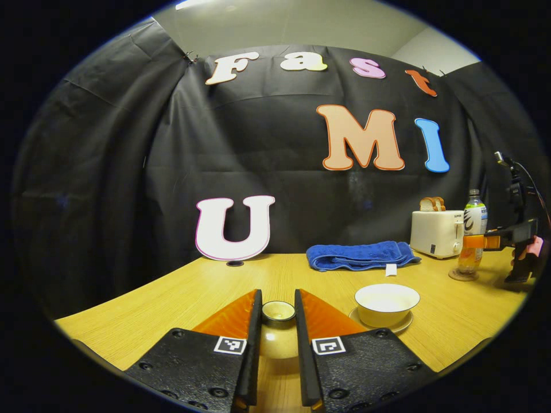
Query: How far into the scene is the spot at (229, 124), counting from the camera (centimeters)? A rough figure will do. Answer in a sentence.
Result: The z-distance from the camera to the spot at (229, 124) is 69 cm.
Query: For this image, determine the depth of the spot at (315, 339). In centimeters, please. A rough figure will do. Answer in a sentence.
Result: The spot at (315, 339) has a depth from the camera of 6 cm.
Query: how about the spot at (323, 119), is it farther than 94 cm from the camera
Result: No.
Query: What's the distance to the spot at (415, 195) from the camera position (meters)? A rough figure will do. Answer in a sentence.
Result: The z-distance from the camera to the spot at (415, 195) is 0.59 m.
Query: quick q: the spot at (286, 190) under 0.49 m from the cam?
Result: No.
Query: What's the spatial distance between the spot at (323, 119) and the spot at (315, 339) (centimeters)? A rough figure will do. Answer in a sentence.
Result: The estimated distance from the spot at (315, 339) to the spot at (323, 119) is 76 cm.
